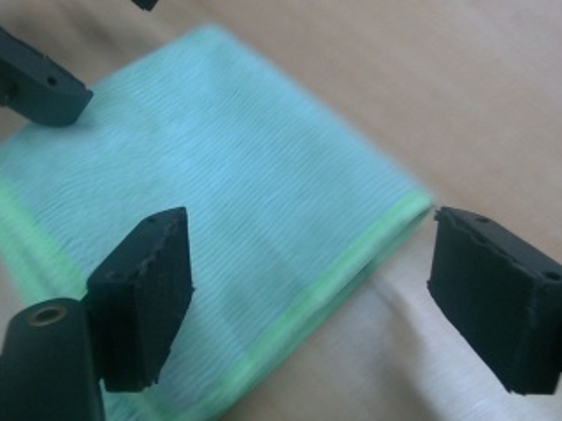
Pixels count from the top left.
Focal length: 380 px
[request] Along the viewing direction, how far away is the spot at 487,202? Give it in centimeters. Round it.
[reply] It's 14 centimeters away.
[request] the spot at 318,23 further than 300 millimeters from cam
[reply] no
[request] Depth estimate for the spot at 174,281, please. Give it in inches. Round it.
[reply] The camera is 3 inches from the spot at 174,281.
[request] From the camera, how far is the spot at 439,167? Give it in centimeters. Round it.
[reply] Maybe 15 centimeters.
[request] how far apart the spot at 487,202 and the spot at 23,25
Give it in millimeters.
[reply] Approximately 261 millimeters.
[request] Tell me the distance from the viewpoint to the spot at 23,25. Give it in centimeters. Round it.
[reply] Depth: 22 centimeters.
